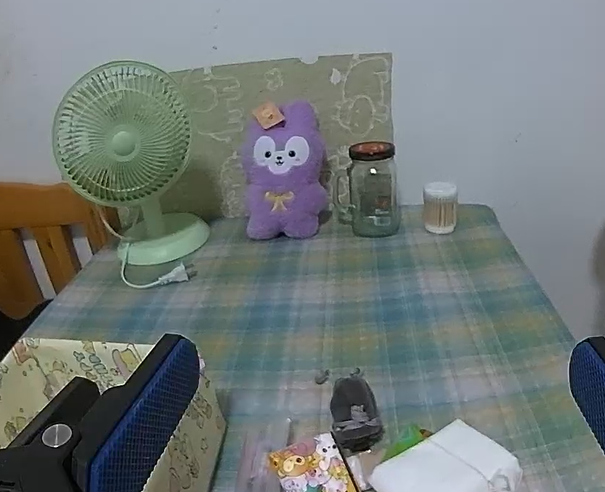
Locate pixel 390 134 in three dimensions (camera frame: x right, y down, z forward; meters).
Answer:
(0.152, -0.195, 0.759)

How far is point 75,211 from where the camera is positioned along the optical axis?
848 mm

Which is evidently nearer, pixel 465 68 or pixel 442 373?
pixel 442 373

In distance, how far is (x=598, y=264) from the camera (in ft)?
2.71

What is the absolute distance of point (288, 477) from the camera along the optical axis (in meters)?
0.29

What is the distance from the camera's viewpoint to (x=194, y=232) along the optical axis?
77.0 cm

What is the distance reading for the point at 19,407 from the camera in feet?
1.14

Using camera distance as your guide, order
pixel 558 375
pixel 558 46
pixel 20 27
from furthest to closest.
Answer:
pixel 20 27 → pixel 558 46 → pixel 558 375

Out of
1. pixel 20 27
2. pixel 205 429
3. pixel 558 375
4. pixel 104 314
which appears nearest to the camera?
pixel 205 429

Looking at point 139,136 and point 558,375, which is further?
point 139,136

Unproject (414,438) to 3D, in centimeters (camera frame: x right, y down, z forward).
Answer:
(8.2, 15.4, 32.3)

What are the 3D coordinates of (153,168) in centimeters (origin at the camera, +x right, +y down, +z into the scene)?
(-22.3, -11.0, 63.2)

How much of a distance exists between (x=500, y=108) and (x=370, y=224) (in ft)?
1.04

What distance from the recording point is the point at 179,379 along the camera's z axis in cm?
10.6

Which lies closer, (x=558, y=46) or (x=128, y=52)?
(x=558, y=46)

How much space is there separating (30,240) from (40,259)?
0.163ft

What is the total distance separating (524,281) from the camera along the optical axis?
21.29 inches

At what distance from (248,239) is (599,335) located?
0.86 meters

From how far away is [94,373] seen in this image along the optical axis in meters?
0.37

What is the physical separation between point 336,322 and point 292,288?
101 mm

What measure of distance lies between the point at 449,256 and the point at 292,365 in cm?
30.2

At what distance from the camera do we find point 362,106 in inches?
29.26

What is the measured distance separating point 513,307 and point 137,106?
56.7 cm
